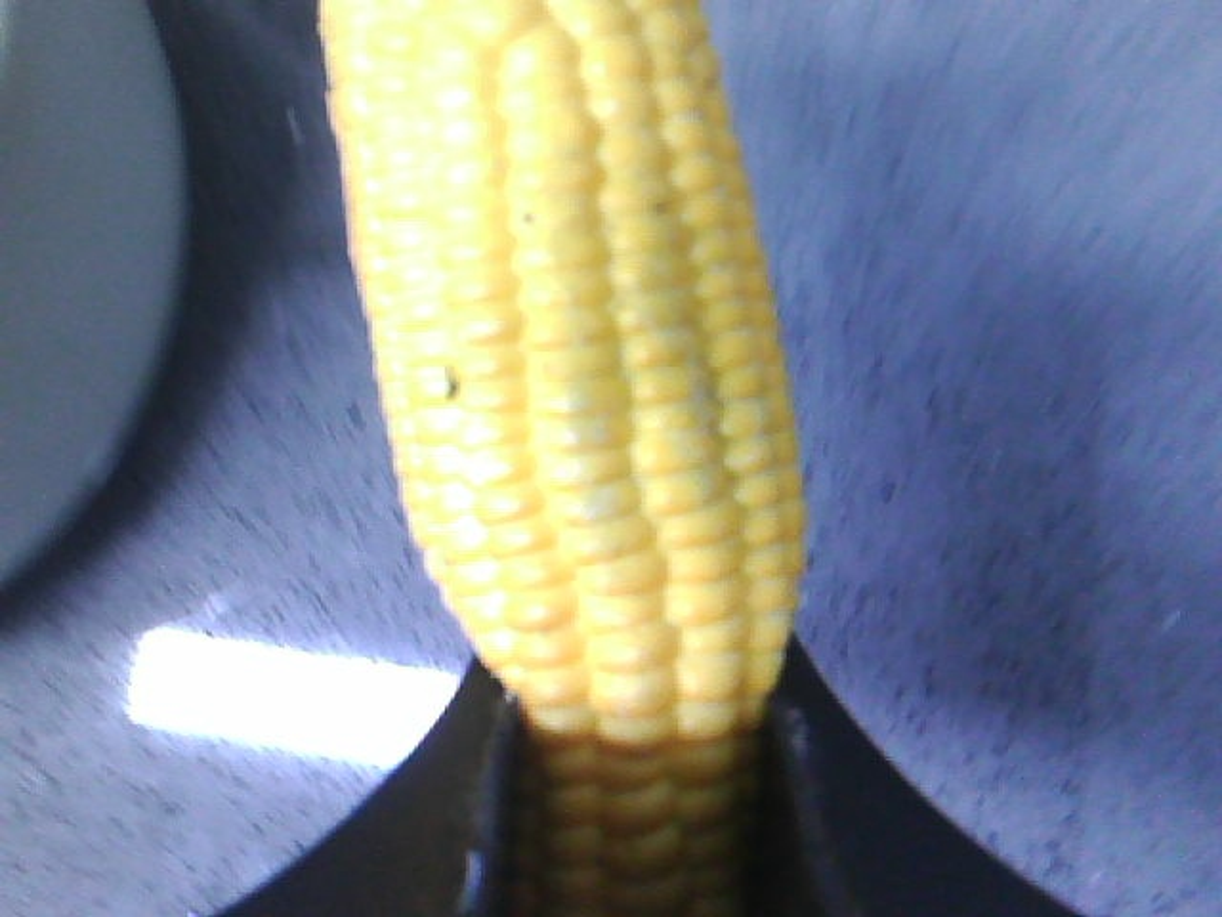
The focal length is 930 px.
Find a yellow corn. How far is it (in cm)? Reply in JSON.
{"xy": [558, 256], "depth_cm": 8.6}
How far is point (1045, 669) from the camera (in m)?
0.227
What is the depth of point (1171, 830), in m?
0.219
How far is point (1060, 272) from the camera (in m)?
0.240
